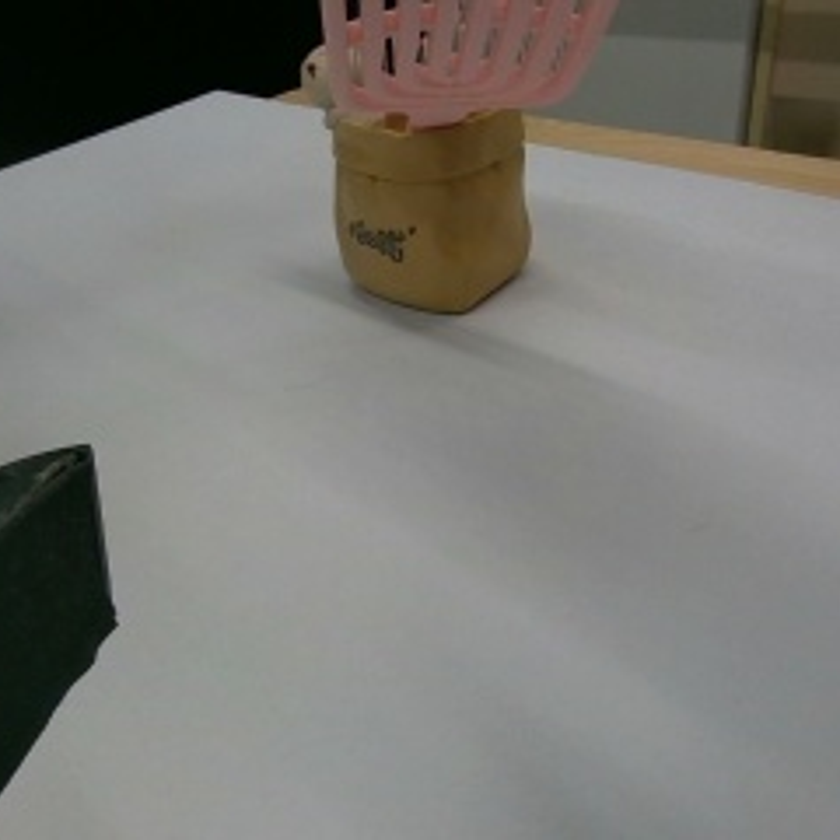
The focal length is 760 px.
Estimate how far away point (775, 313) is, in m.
0.287
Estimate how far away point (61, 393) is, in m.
0.311
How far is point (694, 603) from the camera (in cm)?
19.0
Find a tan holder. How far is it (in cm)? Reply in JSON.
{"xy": [428, 204], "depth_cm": 28.7}
